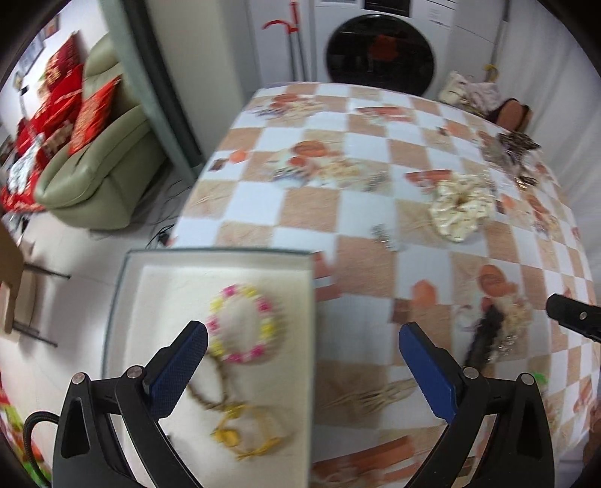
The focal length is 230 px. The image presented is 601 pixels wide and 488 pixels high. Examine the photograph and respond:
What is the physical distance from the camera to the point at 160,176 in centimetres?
111.8

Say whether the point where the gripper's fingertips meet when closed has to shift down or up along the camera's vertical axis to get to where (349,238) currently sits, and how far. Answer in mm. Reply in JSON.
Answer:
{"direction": "up", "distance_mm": 55}

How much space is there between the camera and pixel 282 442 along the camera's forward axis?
153mm

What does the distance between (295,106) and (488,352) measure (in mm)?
478

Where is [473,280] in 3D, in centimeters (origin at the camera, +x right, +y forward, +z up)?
(19.6, 21.3, -2.8)

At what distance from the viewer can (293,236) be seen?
0.814 ft

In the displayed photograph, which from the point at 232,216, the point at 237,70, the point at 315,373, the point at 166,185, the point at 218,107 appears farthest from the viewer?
the point at 166,185

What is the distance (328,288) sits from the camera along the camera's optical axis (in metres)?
0.221

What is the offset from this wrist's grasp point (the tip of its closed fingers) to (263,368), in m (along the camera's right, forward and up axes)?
(-0.034, 0.055, -0.064)

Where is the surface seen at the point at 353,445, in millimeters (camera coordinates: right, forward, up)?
(45, 154, -169)

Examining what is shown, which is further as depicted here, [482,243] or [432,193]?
[432,193]

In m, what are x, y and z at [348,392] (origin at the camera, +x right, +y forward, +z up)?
(0.040, 0.177, -0.120)

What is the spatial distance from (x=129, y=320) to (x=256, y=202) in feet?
0.693

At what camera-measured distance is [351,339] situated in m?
0.199

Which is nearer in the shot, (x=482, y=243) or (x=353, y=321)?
(x=353, y=321)

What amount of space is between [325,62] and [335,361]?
1.096 m

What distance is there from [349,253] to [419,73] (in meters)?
1.044

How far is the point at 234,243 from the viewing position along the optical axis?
248mm

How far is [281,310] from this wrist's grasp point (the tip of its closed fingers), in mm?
84

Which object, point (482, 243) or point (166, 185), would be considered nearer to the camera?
point (482, 243)

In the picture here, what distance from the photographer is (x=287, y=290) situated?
0.721 feet

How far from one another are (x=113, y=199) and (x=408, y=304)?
0.998m

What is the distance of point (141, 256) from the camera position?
8.66 inches

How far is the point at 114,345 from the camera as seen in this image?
0.173 meters

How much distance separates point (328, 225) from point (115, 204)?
2.982 feet

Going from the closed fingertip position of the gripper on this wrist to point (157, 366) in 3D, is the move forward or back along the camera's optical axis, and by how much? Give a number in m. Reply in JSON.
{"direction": "back", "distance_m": 0.062}

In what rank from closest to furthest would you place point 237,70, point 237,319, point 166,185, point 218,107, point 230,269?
point 237,319, point 230,269, point 237,70, point 218,107, point 166,185
